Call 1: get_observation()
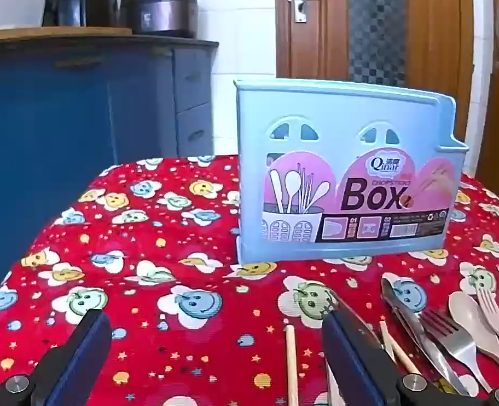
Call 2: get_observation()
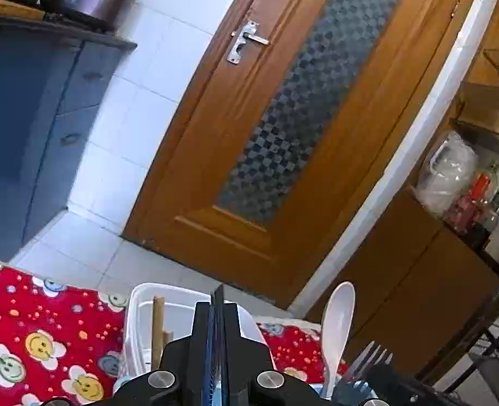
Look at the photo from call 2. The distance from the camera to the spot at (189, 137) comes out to 128 centimeters.
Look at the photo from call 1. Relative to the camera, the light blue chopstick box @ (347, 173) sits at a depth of 23 centimeters.
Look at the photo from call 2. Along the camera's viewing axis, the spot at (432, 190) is 113 centimeters out.
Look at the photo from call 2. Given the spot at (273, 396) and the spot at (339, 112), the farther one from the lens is the spot at (339, 112).
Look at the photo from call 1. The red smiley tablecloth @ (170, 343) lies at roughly 18 centimeters from the camera.
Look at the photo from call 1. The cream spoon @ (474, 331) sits 18 centimeters from the camera.
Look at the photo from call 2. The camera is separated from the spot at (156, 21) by 112 centimeters.
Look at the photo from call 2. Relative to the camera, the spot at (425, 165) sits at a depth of 118 centimeters.
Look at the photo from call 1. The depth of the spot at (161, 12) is 108 centimeters.
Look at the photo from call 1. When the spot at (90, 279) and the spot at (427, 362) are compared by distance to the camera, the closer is the spot at (427, 362).
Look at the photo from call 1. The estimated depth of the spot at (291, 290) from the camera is 21 centimeters.
